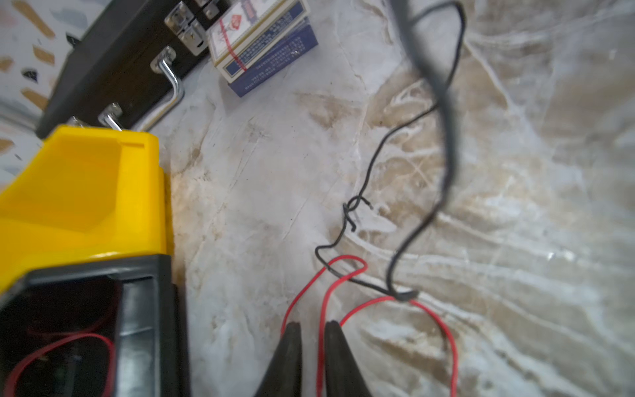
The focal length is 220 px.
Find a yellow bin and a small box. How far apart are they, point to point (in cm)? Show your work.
Yellow bin: pixel (82, 207), depth ≈ 22.4 cm
Small box: pixel (298, 42), depth ≈ 19.3 cm
Gap across the image ≈ 25.8 cm
Depth gap = 22.4 - 19.3 = 3.1 cm
Total distance = √(gap across the image² + depth gap²) = √(25.8² + 3.1²) = 26.0 cm
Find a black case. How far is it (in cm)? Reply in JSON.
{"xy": [106, 75], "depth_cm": 25.3}
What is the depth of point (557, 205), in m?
0.096
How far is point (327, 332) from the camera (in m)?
0.084
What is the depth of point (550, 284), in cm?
8.9
